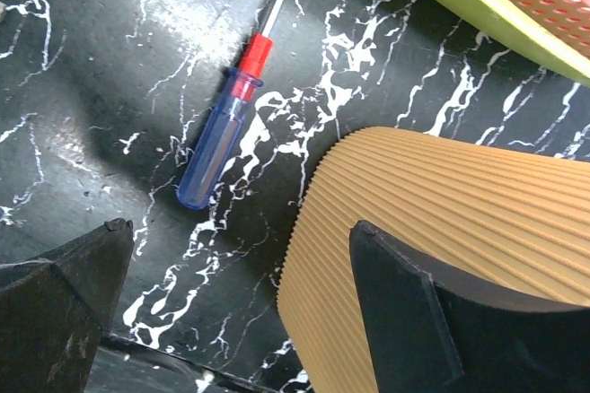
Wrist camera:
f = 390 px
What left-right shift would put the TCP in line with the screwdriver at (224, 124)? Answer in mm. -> 12mm to the left, roughly.
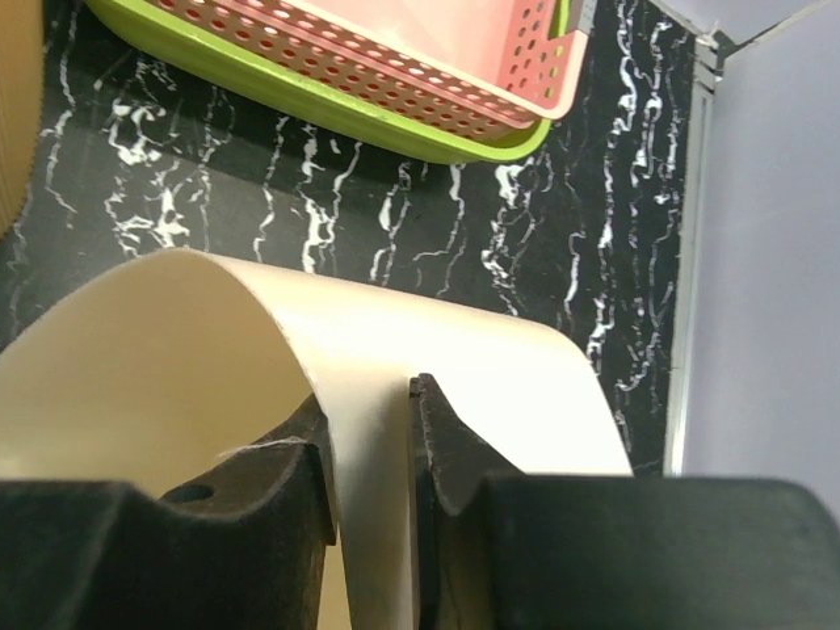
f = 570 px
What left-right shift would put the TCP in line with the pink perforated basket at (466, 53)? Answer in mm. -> 60mm to the right, roughly.
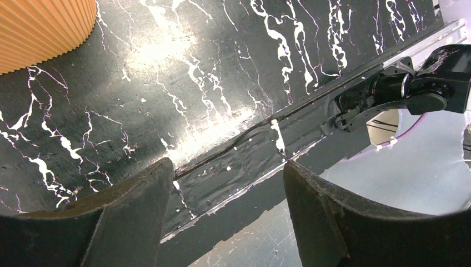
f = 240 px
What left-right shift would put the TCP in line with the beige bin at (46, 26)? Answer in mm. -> 133mm to the left, roughly.
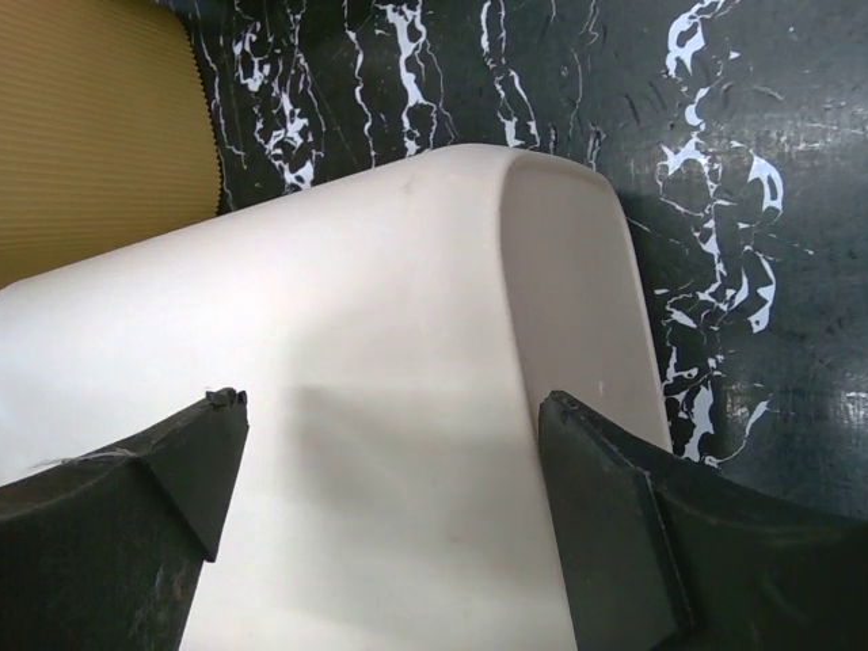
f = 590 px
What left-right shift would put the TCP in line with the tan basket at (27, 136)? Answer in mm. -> 211mm to the left, roughly.
